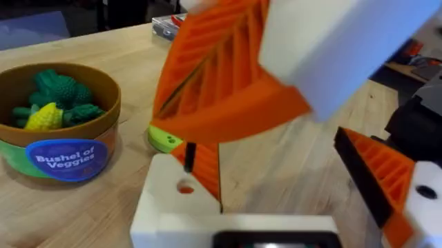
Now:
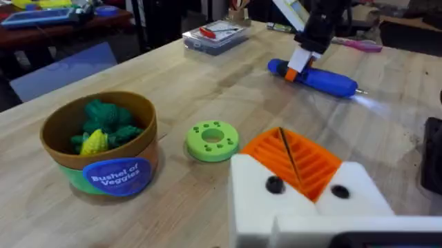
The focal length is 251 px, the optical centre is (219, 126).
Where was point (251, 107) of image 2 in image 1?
hidden
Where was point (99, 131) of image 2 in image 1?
[52, 105]
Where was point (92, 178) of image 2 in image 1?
[37, 157]
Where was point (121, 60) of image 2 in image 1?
[77, 34]
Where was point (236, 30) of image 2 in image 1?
hidden
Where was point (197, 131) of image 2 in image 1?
hidden
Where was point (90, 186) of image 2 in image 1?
[33, 167]
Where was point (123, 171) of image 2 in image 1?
[77, 153]
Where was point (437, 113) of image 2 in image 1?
[378, 132]
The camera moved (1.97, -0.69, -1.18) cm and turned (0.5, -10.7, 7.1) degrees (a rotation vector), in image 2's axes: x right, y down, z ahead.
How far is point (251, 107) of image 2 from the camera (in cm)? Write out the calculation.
Same point in image 1: hidden, so can't triangulate
Depth ≈ 52.3 cm
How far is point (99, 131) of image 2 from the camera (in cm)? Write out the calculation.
Same point in image 1: (52, 105)
Lens distortion: small
With the camera's turn undone = (52, 105) rotated by (-0.5, 10.7, -7.1) degrees = (112, 125)
Shift in x = 112 − 99 = 13 px
Pixels from centre = 112 − 219 = -107 px
Depth = (focal length × move right − pixels from centre × move ahead) / shift = (251 × 1.97 − (-107) × (-1.18)) / 13 = (494.47 − 126.26) / 13 = 368.21 / 13 = 28.3 cm
